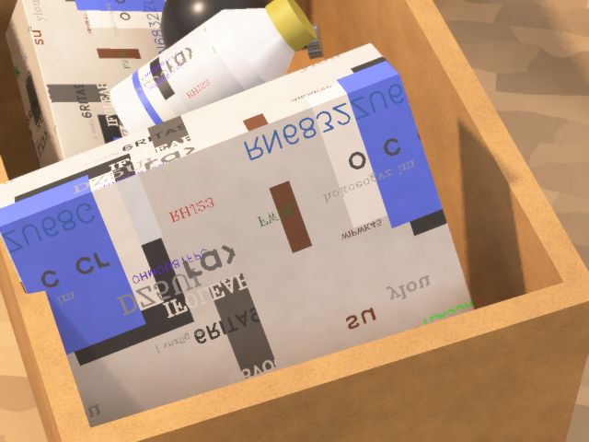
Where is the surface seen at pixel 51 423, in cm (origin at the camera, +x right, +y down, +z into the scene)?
(-11.5, 9.6, 79.5)

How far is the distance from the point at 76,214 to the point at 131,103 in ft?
0.458

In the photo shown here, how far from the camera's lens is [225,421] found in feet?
2.474

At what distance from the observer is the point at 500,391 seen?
2.709ft

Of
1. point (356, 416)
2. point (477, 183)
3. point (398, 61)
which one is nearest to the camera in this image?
point (356, 416)

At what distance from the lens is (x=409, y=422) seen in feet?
2.680

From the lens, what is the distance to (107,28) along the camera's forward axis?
3.243ft

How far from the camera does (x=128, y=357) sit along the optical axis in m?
0.810

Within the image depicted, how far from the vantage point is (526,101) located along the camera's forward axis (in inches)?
42.81

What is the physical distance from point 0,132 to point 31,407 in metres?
0.206

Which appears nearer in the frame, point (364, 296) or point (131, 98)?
point (364, 296)

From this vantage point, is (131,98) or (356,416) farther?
(131,98)

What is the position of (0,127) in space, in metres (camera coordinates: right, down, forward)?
(-0.188, -0.060, 1.070)

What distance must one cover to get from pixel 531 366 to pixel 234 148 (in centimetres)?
18.2

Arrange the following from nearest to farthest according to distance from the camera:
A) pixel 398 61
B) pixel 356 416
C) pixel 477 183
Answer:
1. pixel 356 416
2. pixel 477 183
3. pixel 398 61

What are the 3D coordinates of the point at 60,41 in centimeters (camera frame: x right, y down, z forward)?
(-13.6, -10.4, 96.9)

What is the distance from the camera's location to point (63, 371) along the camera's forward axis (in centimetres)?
76.3

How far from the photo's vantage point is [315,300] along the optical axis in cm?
81.8

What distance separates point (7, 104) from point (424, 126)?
29.8 cm

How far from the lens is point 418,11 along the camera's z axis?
0.901m

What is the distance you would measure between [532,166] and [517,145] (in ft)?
0.063

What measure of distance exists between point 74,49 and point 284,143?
0.229 m
